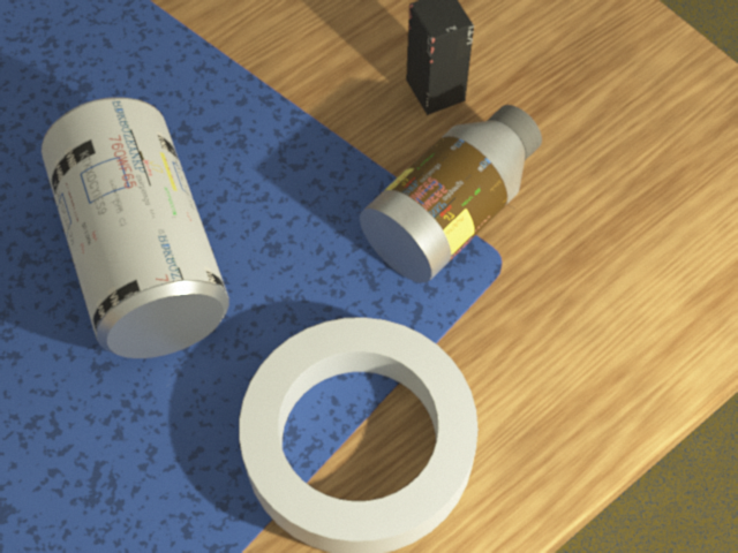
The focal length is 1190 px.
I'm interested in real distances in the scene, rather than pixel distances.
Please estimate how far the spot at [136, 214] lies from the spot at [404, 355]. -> 14.5 cm
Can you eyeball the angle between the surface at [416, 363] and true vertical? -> 89°
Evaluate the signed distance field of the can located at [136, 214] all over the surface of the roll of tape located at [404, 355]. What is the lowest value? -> 3.2 cm
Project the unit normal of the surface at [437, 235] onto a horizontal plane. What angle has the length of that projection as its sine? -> 46°
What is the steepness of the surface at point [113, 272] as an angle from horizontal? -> 27°
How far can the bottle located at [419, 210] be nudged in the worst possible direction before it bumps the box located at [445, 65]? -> 3.1 cm
